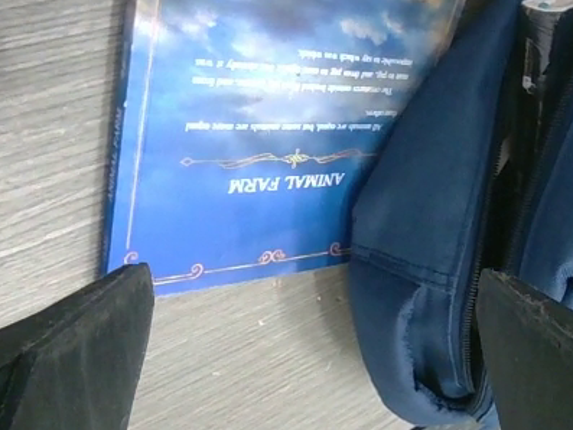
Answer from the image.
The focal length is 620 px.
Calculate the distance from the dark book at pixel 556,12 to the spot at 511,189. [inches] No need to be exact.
~3 in
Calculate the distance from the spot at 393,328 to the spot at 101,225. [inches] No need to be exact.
~5 in
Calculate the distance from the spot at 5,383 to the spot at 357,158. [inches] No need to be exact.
~8 in
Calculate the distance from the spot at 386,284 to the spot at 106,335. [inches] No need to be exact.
~7 in
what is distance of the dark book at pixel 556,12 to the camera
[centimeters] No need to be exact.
~24 cm
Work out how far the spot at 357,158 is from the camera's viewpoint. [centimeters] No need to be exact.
~27 cm
